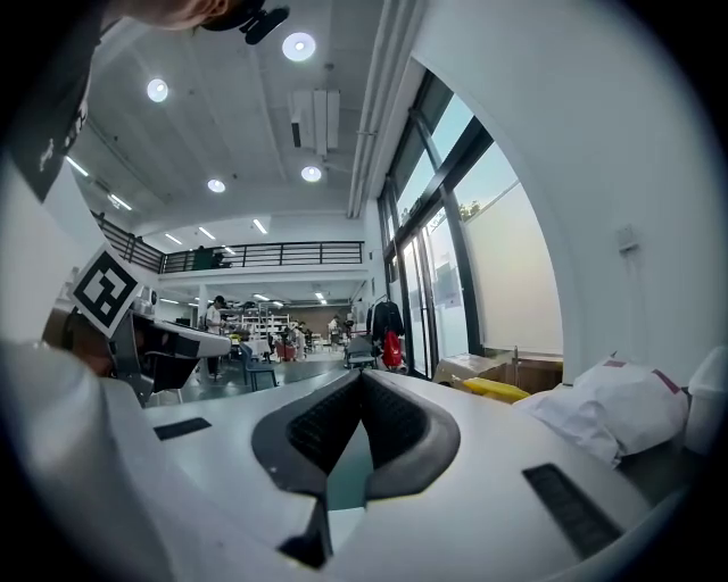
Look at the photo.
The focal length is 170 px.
Query: Tell me how far into the scene the railed gallery @ (x=261, y=256) sits, measured from the camera. [m]
Result: 4.86 meters or so.
